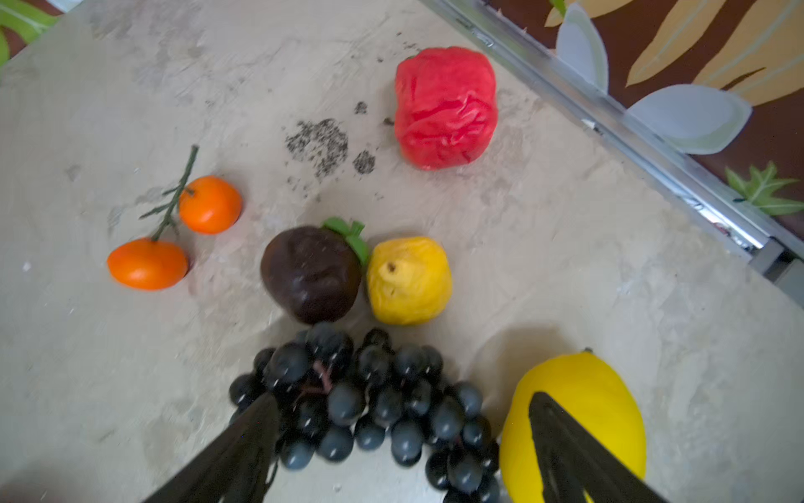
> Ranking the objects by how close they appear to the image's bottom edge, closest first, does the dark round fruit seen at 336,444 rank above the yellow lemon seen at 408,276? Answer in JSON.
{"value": "yes"}
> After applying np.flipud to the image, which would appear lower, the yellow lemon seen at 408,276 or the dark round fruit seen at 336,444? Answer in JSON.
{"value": "the yellow lemon"}
